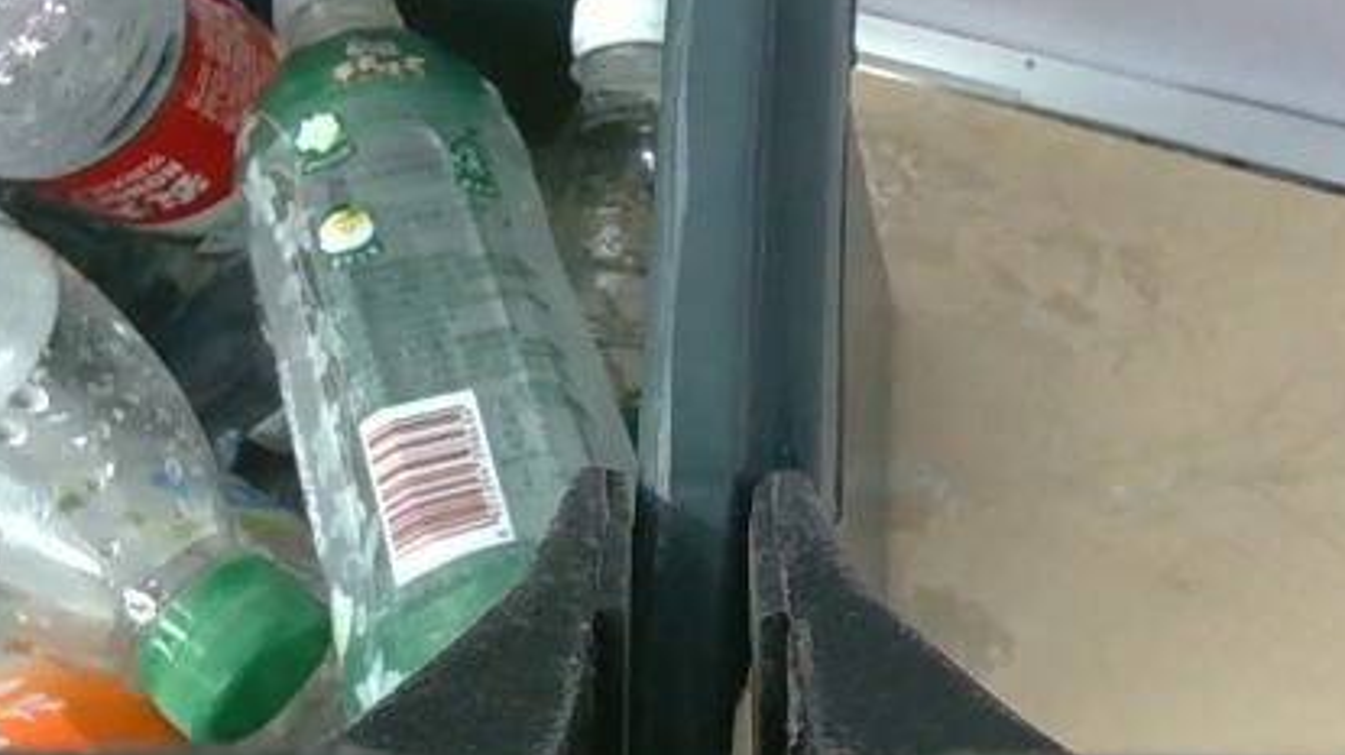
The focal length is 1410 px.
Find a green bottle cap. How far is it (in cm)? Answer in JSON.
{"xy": [241, 636], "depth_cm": 22.3}
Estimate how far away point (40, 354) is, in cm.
24.3
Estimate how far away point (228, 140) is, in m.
0.282
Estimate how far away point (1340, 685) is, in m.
0.429
